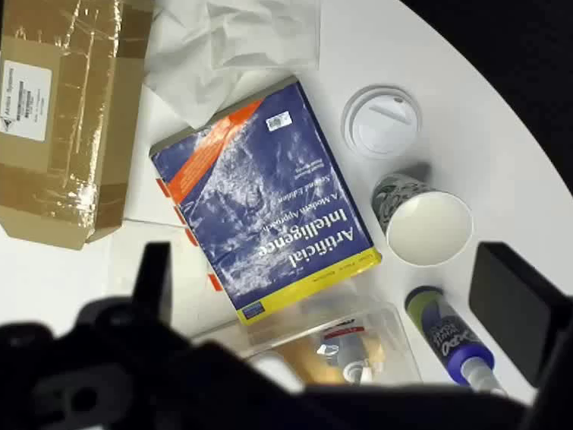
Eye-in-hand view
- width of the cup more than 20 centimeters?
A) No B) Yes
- A
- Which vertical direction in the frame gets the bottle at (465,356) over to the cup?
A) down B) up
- B
